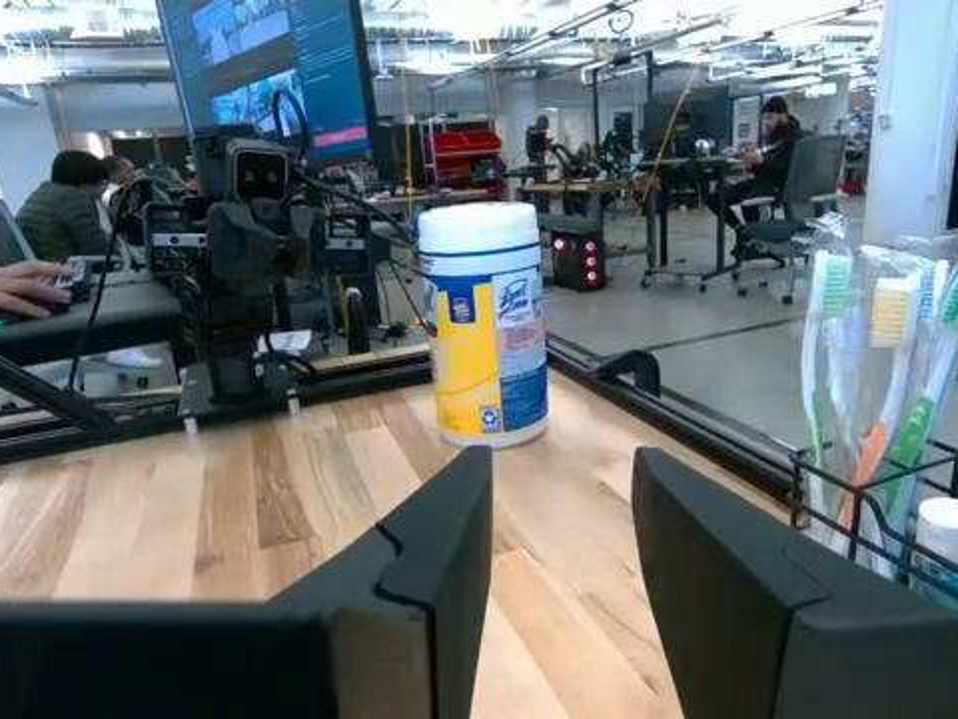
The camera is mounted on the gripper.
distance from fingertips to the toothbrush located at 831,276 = 0.23 metres.
